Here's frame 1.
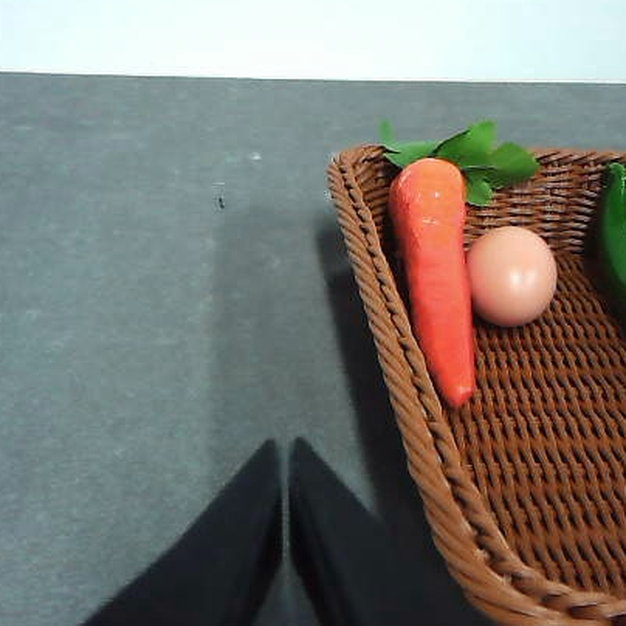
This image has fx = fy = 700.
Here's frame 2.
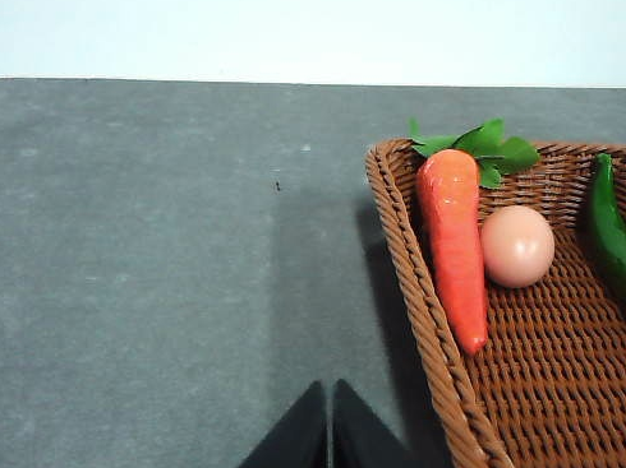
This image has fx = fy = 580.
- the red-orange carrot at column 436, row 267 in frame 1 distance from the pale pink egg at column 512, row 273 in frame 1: 35 mm
